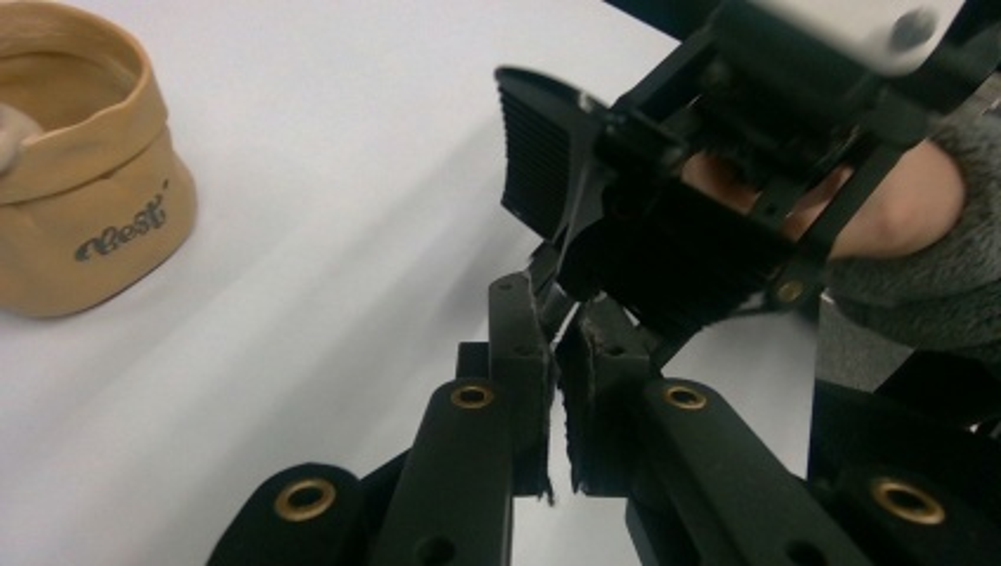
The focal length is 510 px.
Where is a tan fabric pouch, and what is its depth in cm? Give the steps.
Location: (81, 178)
Edges: (15, 159), (180, 159)
Size in pixels = 180 - 15 = 165 px
Actual size ~ 5.6 cm
Distance = focal length * actual size / size in pixels = 510 * 5.6 / 165 = 17.3 cm
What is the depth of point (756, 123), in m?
0.160
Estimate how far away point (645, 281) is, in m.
0.141
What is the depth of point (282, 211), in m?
0.249
